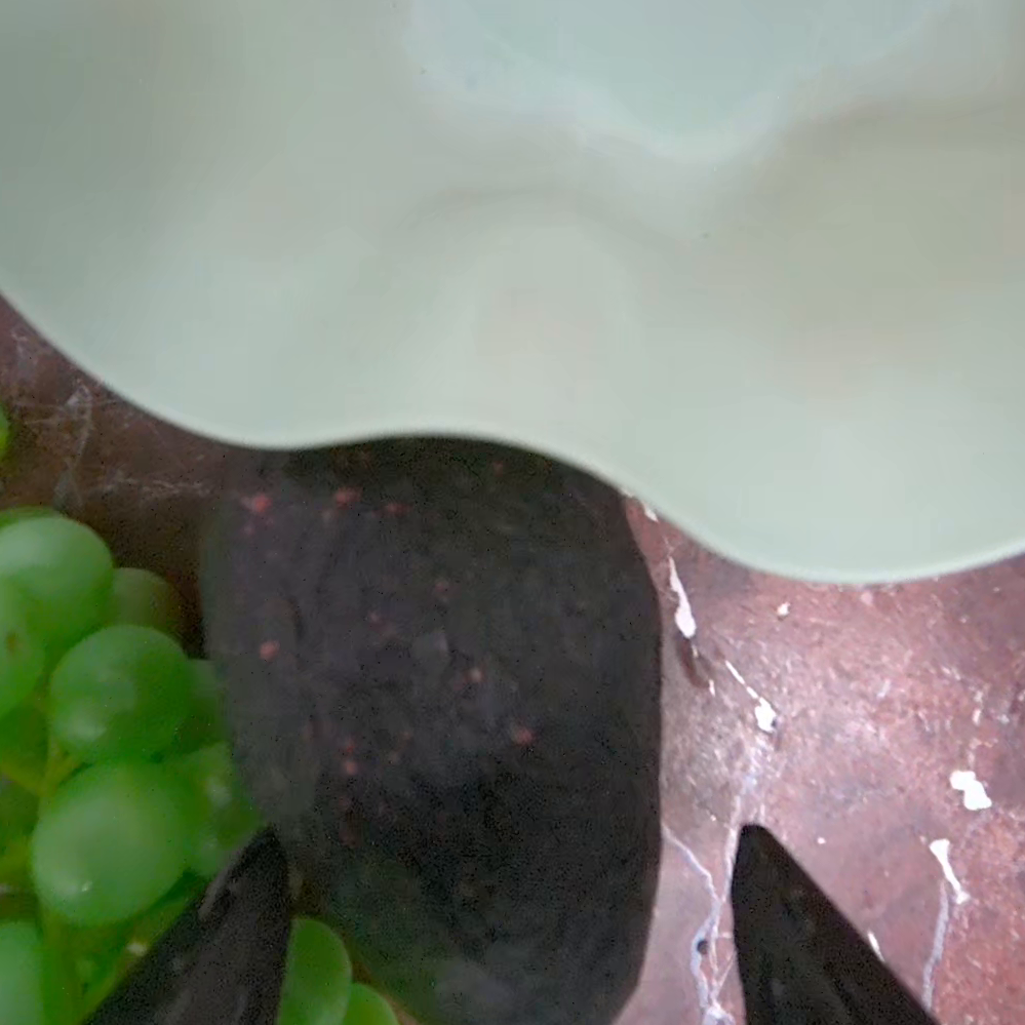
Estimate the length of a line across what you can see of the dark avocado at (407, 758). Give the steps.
Actual size ~ 5.1 cm
Endpoints: (236, 760), (658, 756)
Size in pixels = sqrt((658 - 236)**2 + (760 - 756)**2) = 422 px
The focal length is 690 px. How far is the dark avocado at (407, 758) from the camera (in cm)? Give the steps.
Distance = focal length * actual size / size in pixels = 690 * 5.1 / 422 = 8.3 cm
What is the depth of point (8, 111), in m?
0.065
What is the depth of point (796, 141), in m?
0.116
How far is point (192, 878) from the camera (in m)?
0.095
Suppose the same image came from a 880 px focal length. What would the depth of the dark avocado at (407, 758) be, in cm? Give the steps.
Distance = focal length * actual size / size in pixels = 880 * 5.1 / 422 = 10.6 cm
